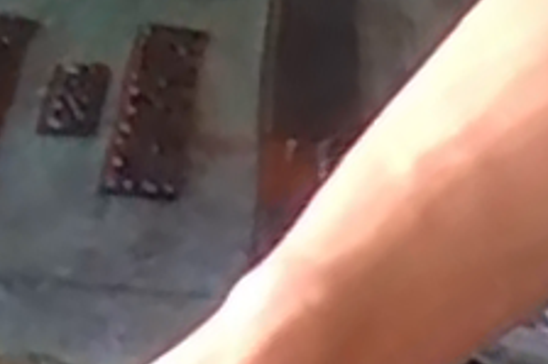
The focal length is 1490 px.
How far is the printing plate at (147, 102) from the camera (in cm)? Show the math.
Opposite edges: (174, 26), (139, 199)
Actual size ≈ 10.5 cm
Size in pixels = √((174 − 139)² + (199 − 26)²) = 177 px
Distance from the camera = focal length × actual size ÷ size in pixels = 1490 × 10.5 ÷ 177 = 88.4 cm
